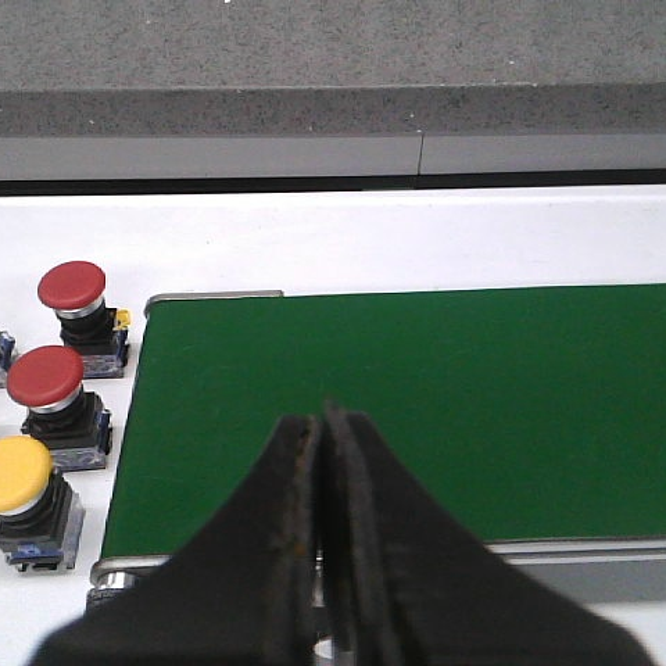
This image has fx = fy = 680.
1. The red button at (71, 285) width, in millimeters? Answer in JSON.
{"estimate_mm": 37}
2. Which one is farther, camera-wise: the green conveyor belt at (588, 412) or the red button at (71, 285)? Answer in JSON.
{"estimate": "red button"}
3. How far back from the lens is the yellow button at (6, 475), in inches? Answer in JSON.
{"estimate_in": 12.1}
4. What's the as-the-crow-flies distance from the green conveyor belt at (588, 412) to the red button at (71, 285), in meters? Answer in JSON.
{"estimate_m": 0.286}
